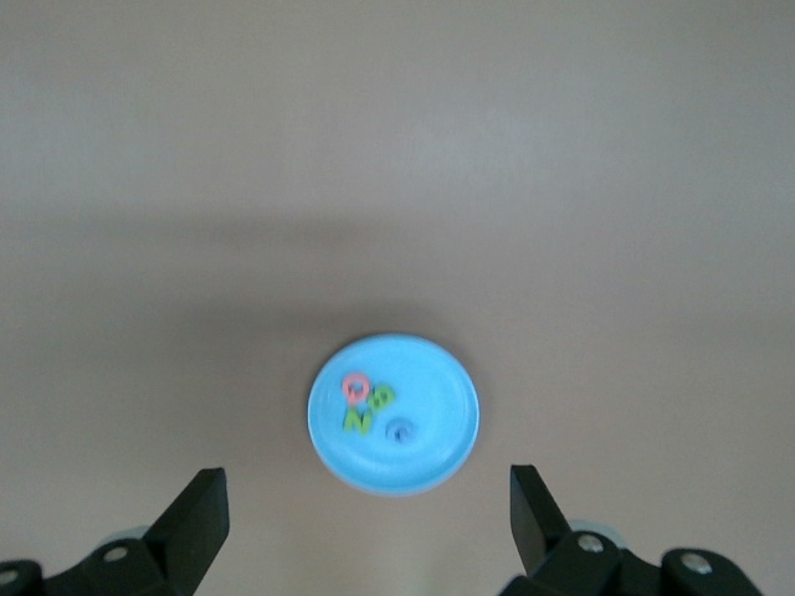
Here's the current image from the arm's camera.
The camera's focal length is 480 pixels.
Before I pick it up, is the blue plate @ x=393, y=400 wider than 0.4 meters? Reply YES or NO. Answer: NO.
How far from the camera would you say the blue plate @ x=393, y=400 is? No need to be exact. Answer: Around 22 inches.
